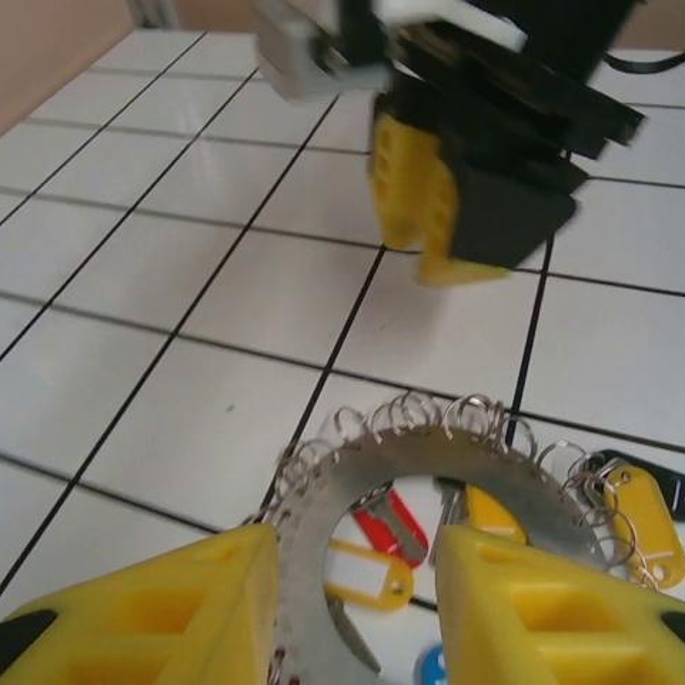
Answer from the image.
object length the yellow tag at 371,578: 38 mm
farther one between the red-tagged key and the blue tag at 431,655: The red-tagged key
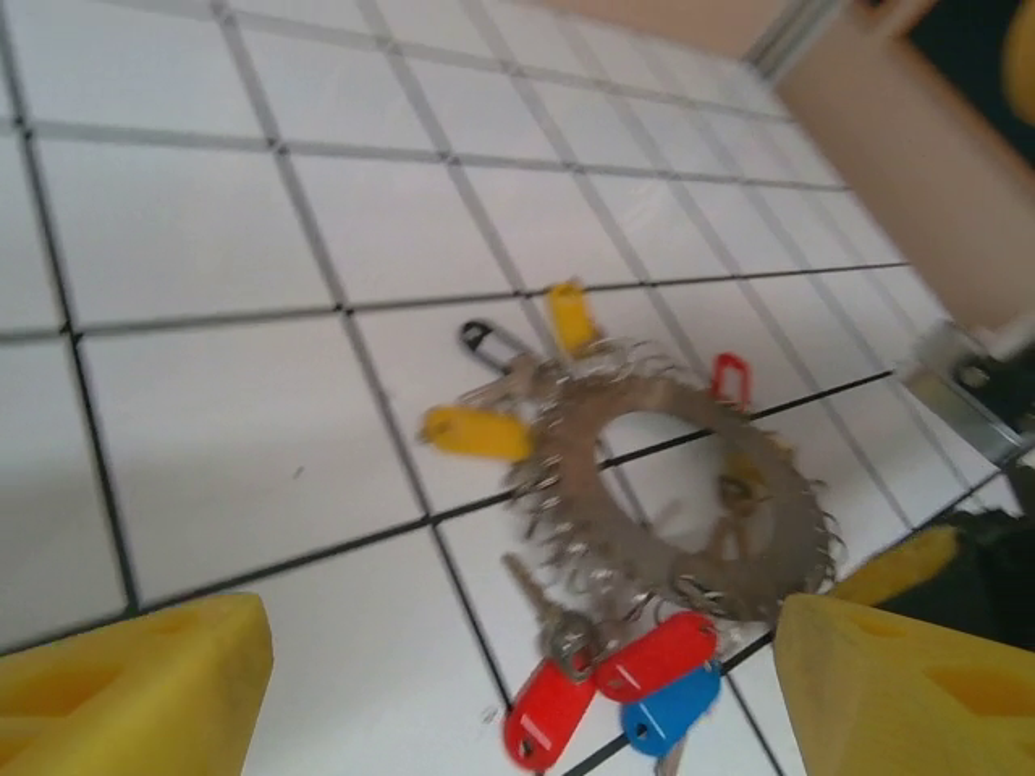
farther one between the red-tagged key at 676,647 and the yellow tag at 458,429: The yellow tag
